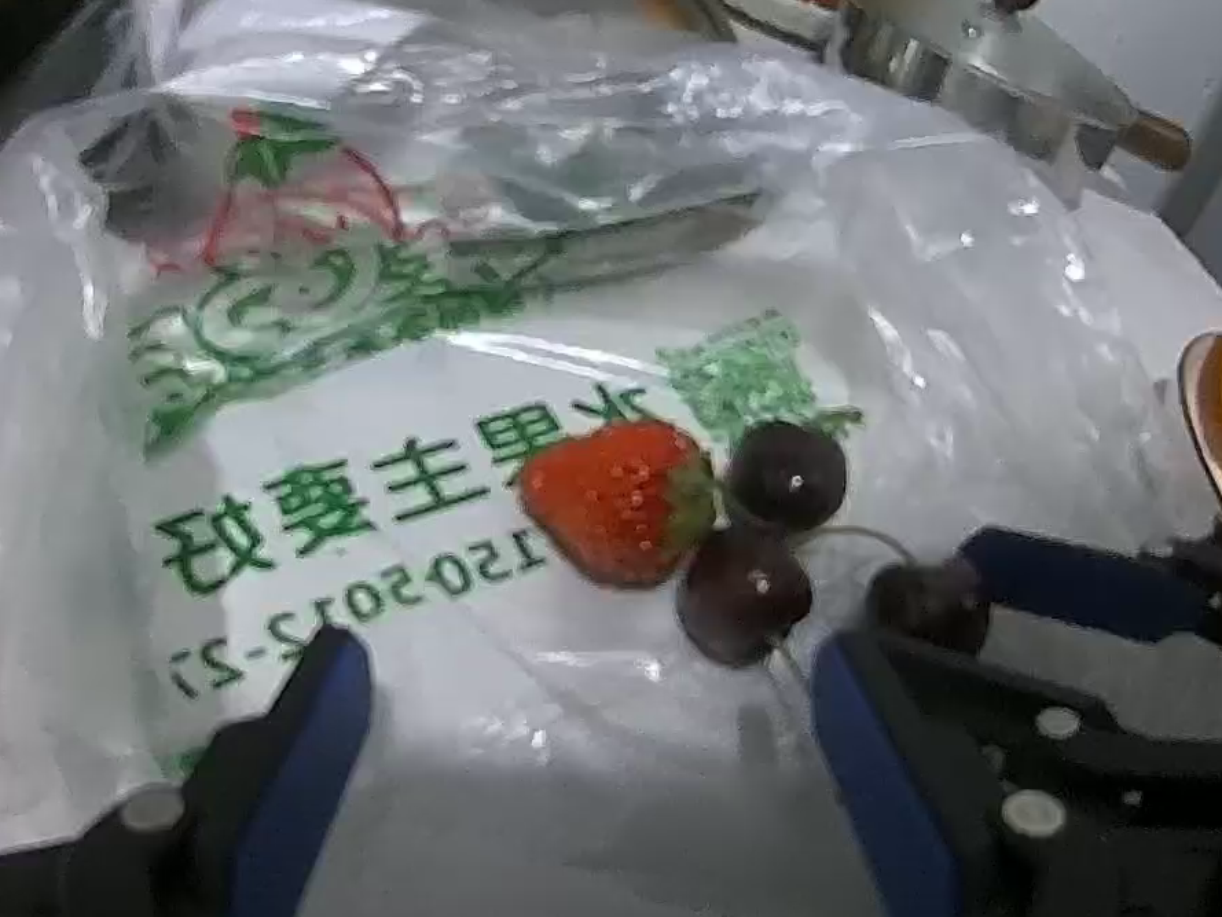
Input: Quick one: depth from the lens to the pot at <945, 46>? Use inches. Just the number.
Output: 12.1
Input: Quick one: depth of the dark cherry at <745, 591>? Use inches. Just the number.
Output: 6.1
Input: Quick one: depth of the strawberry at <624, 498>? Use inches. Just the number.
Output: 6.3
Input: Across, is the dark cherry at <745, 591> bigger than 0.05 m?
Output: nope
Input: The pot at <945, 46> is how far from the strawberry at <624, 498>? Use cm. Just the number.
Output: 27.1
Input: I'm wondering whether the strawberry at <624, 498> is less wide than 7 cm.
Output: yep
